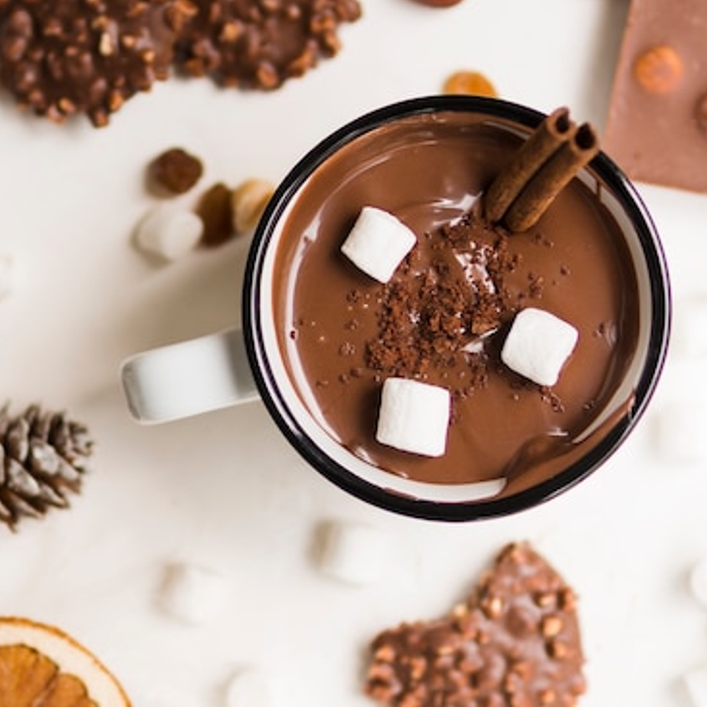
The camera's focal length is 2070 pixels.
the white ceramic mug z distance from camera	41.5 cm
the cinnamon stick pair z-depth	39.8 cm
depth to the cinnamon stick at [528, 162]	39.6 cm
distance camera to the surface at [74, 459]	47.2 cm
the hot chocolate drink distance from lens	41.7 cm
the surface at [153, 93] depth value	48.2 cm
estimated 3D distance, the hot chocolate drink at [453, 305] to the white ceramic mug at [288, 409]	3.9 cm
point-to-point distance the surface at [209, 274]–the cinnamon stick at [528, 162]	10.6 cm
